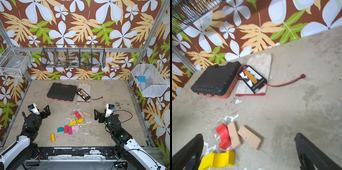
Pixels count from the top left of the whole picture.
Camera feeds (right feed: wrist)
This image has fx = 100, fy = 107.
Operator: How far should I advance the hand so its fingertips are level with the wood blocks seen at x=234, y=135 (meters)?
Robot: Approximately 0.134 meters
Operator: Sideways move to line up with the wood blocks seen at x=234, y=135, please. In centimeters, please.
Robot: 4.0 centimeters left
